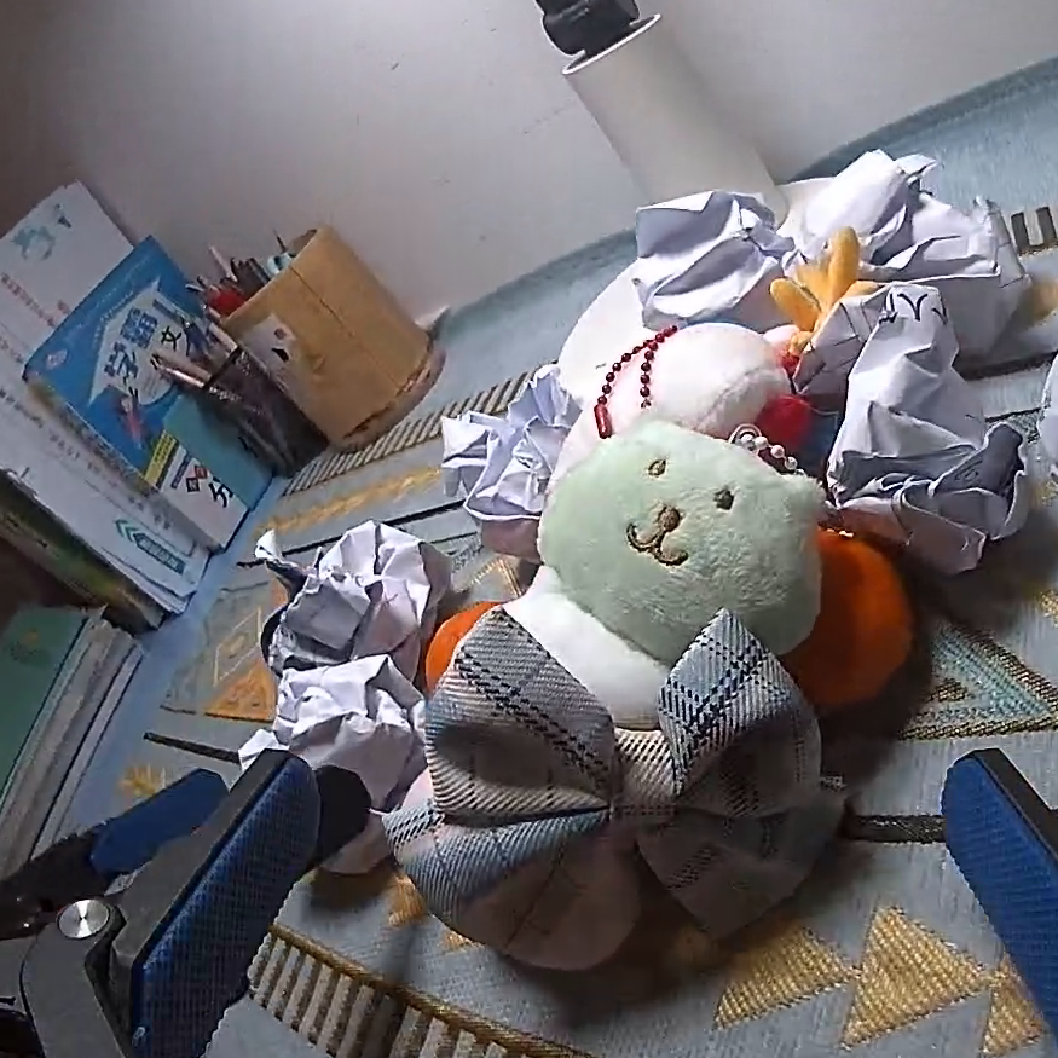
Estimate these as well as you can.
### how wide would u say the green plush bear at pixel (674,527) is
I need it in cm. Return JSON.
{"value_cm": 5.1}

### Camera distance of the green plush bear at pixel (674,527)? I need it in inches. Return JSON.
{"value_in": 4.9}

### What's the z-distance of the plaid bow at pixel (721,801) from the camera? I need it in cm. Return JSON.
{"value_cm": 11.4}

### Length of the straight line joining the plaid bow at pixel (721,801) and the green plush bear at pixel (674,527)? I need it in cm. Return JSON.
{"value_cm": 4.5}

